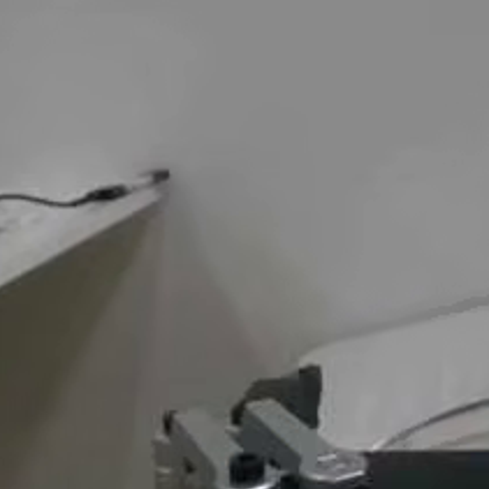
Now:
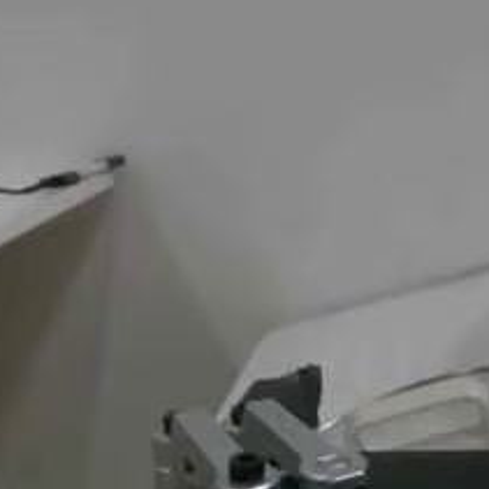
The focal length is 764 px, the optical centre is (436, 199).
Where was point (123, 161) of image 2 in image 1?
[168, 175]
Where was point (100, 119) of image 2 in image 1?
[147, 133]
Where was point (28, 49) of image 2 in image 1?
[78, 63]
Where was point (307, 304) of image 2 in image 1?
[348, 322]
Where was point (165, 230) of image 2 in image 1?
[208, 245]
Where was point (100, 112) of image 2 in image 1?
[147, 126]
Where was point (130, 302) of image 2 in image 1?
[172, 316]
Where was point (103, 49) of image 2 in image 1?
[151, 64]
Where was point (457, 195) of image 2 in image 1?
out of view
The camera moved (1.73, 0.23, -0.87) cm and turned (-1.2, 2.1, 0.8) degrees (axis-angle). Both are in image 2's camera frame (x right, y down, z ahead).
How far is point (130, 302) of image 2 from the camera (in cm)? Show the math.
Match in image 1: (172, 316)
Lens distortion: small
Corrected for the turn = (172, 316) rotated by (1.2, -2.1, -0.8) degrees = (143, 305)
Disparity in x = 143 − 130 = 13 px
Pixels from centre = 143 − 436 = -293 px
Depth = (focal length × move right − pixels from centre × move ahead) ÷ disparity = (764 × 1.73 − (-293) × (-0.87)) ÷ 13 = (1321.72 − 254.91) ÷ 13 = 1066.81 ÷ 13 = 82.1 cm
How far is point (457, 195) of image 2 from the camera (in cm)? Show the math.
Match in image 1: out of view, so can't triangulate
Depth by eye ≈ 77.3 cm
